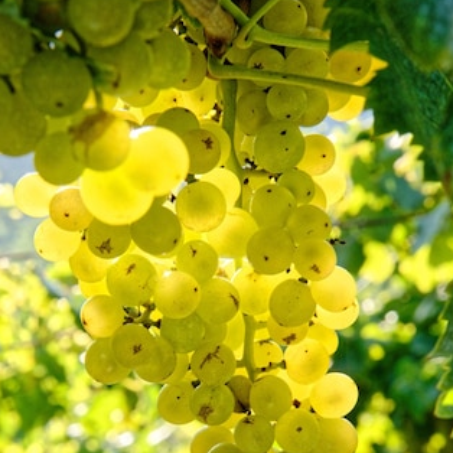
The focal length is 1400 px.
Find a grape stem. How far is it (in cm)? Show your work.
Pixel: (282, 78)
Edges: (208, 68), (368, 90)
Size in the image = sqrt((368 - 208)^2 + (90 - 68)^2) = 162 px
True size ≈ 4.1 cm
Depth = focal length * true size / size in the image = 1400 * 4.1 / 162 = 35.4 cm
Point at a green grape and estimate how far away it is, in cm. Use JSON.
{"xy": [101, 10], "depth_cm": 28.8}
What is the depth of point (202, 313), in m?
0.38
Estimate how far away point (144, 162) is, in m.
0.31
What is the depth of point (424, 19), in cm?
28.4
